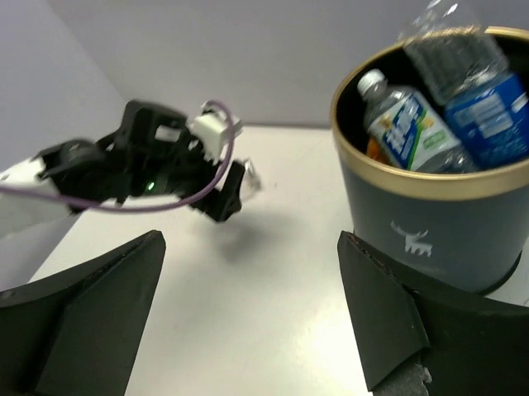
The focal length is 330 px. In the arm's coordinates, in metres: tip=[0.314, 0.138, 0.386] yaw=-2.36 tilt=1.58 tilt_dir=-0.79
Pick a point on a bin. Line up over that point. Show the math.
Bin: pixel (456, 227)
Going straight down, the gripper lands at: (355, 387)
Gap right in the picture ≈ 0.135 m
Gap up in the picture ≈ 0.095 m
Picture right, in the arm's axes = (cos(yaw), sin(yaw)) = (cos(-2.36), sin(-2.36)) = (-0.710, -0.704)
Picture up, in the arm's axes = (-sin(yaw), cos(yaw)) = (0.704, -0.710)
Move = gap right · picture right + gap up · picture up = 0.135 · (-0.710, -0.704) + 0.095 · (0.704, -0.710) = (-0.029, -0.162) m
Goal = tip + move = (0.314, 0.138) + (-0.029, -0.162) = (0.285, -0.024) m
Distance to move = √((-0.029)² + (-0.162)²) = 0.165 m
Lined up already (within 0.02 m)? 0.165 ≥ 0.02, so no
